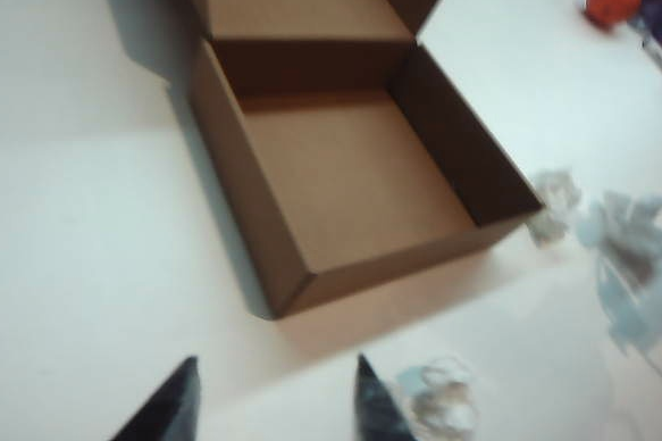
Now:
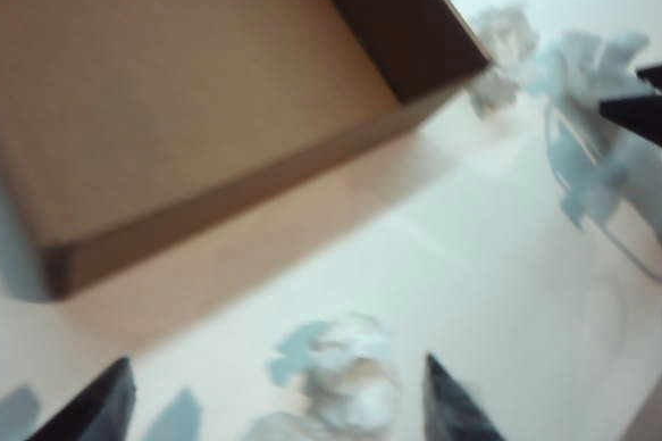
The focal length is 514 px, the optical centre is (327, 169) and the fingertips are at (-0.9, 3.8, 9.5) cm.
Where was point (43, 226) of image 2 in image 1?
[306, 260]
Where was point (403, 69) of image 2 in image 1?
[480, 206]
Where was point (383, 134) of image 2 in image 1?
[467, 246]
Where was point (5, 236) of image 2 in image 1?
[248, 277]
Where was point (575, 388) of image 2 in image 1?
out of view
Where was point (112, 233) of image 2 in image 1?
[331, 272]
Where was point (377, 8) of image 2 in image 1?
[462, 163]
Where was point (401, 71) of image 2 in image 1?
[478, 206]
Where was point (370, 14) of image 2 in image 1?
[457, 166]
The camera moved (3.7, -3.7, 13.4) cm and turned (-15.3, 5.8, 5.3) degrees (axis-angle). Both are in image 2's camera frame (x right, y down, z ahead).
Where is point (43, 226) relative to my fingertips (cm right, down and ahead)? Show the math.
Match in image 1: (306, 260)
Lens distortion: small
Without the rotation = (306, 260) rotated by (15.3, -5.8, -5.3) degrees = (256, 126)
Shift in x = 256 - 43 = 213 px
Pixels from centre = 256 - 327 = -71 px
Depth = (focal length * move right - pixels from centre * move ahead) / shift = (514 * 3.7 - (-71) * 13.4) / 213 = (1901.8 - (-951.4)) / 213 = 2853.2 / 213 = 13.4 cm
Right of the camera = (x - centre x) * depth / focal length = (43 - 327) * 13.4 / 514 = -7.4 cm
Down from the camera = (y - centre y) * depth / focal length = (226 - 169) * 13.4 / 514 = 1.5 cm
Offset = (right, down, depth) - fingertips = (-7.4, 1.5, 13.4) - (-0.9, 3.8, 9.5) = (-6.5, -2.3, 3.9) cm
Between the fingers? no
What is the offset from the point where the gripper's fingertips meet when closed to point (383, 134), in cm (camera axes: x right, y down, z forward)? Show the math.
Match in image 1: (467, 246)
Lens distortion: small
Without the rotation = (467, 246) rotated by (15.3, -5.8, -5.3) degrees = (412, 97)
Shift in y = 97 - 134 = -37 px
Pixels from centre = 97 - 169 = -72 px
Depth = (focal length * move down - pixels from centre * move ahead) / shift = (514 * (-3.7) - (-72) * 13.4) / (-37) = (-1901.8 - (-964.8)) / (-37) = -937 / (-37) = 25.3 cm
Right of the camera = (x - centre x) * depth / focal length = (383 - 327) * 25.3 / 514 = 2.8 cm
Down from the camera = (y - centre y) * depth / focal length = (134 - 169) * 25.3 / 514 = -1.7 cm
Offset = (right, down, depth) - fingertips = (2.8, -1.7, 25.3) - (-0.9, 3.8, 9.5) = (3.7, -5.5, 15.8) cm
Between the fingers? no
